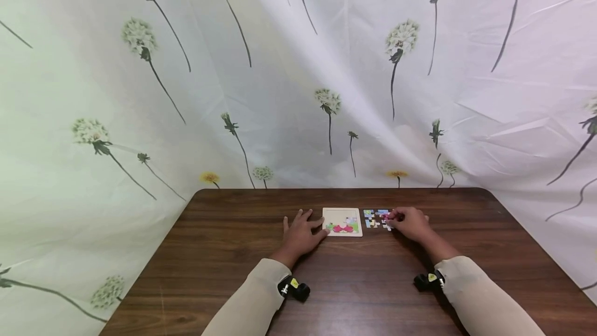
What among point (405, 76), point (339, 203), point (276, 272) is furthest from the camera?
point (339, 203)

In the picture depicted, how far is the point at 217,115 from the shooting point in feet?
1.944

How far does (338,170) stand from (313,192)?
0.415ft

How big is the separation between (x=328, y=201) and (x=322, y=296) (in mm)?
308

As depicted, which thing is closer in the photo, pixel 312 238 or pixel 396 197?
pixel 312 238

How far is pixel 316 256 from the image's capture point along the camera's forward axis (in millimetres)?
561

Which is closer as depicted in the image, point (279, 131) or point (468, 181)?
point (279, 131)

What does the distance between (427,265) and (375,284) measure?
14.1 cm

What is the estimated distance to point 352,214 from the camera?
2.189 ft

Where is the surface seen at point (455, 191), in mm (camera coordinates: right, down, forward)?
(483, 85, 739)

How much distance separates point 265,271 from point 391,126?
50.0 centimetres

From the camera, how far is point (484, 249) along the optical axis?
1.848 feet

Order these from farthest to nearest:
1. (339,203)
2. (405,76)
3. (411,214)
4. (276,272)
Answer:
(339,203) > (411,214) > (405,76) > (276,272)

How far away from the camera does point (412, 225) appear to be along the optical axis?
540 mm

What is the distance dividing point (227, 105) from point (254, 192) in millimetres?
354

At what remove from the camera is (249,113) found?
0.599 m

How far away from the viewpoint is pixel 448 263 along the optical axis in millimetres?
451

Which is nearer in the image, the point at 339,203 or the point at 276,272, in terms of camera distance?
the point at 276,272

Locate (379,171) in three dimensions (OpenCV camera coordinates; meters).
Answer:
(0.227, 0.013, 0.721)

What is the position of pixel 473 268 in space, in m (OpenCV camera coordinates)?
(0.315, 0.215, 0.431)

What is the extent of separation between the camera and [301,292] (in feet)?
1.532

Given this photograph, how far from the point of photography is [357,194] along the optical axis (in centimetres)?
75.6

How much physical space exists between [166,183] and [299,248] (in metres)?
0.440
